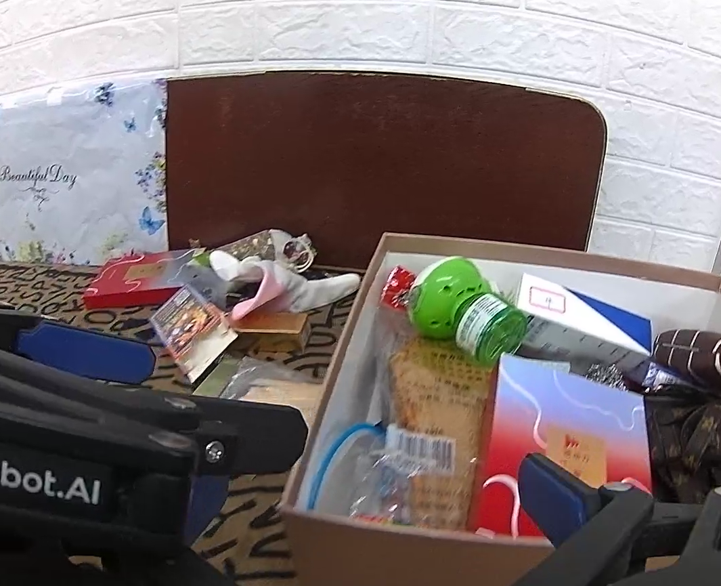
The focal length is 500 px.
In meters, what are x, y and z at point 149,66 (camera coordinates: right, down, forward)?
(-0.266, -0.291, 0.555)

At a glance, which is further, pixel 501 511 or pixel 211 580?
pixel 501 511

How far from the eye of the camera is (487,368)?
0.329 m

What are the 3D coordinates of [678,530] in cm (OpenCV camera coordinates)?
(6.5, 4.7, 7.9)

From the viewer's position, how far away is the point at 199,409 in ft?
0.357

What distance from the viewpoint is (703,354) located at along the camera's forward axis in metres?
0.275

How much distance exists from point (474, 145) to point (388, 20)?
6.69 inches

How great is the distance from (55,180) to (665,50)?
80.1 centimetres

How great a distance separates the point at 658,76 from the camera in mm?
465

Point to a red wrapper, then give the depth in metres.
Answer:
(397, 287), 0.386 metres

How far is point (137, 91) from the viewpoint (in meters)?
0.541

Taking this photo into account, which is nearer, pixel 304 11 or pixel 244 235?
pixel 304 11

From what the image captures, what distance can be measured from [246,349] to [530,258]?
268 millimetres

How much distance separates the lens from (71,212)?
635mm

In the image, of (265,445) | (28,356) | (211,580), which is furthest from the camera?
(28,356)

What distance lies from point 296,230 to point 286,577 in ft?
1.327

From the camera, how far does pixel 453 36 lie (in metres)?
0.495

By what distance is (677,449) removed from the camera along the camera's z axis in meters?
0.252
